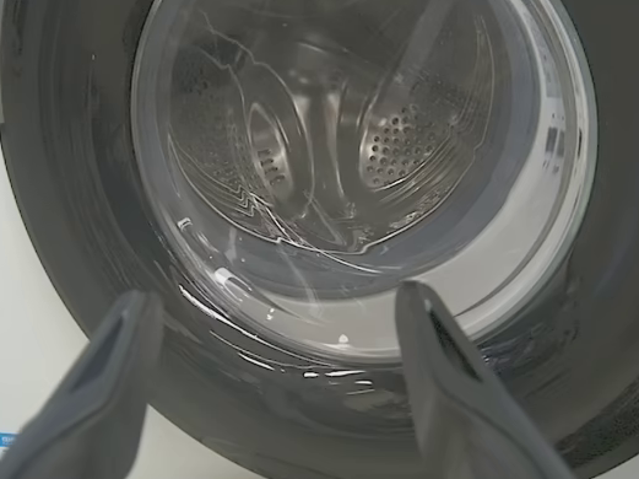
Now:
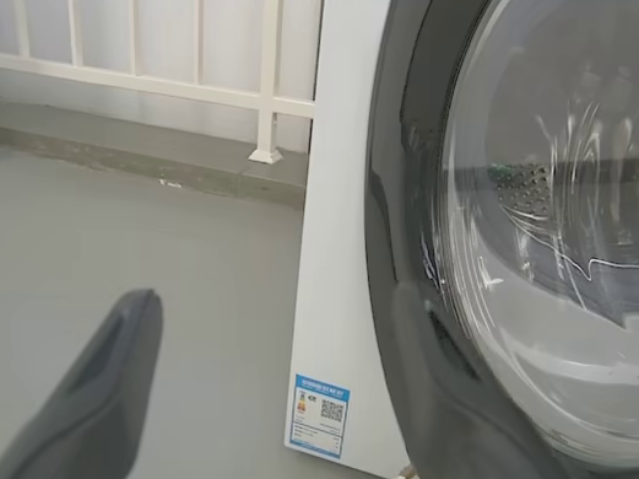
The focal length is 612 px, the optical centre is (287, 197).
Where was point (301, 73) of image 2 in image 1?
hidden
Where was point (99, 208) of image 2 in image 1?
out of view
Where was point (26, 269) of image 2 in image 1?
out of view
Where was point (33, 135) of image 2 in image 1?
out of view
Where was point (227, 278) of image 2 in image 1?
out of view
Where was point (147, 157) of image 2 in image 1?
out of view
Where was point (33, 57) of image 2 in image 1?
out of view
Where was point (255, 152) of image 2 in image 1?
out of view
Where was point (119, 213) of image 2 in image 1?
out of view
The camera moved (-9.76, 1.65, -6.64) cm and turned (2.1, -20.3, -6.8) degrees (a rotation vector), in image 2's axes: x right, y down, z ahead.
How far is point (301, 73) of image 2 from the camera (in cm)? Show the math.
Match in image 1: hidden, so can't triangulate
Depth by eye ≈ 137.1 cm
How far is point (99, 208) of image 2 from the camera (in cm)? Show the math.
Match in image 1: out of view, so can't triangulate
Depth by eye ≈ 136.9 cm
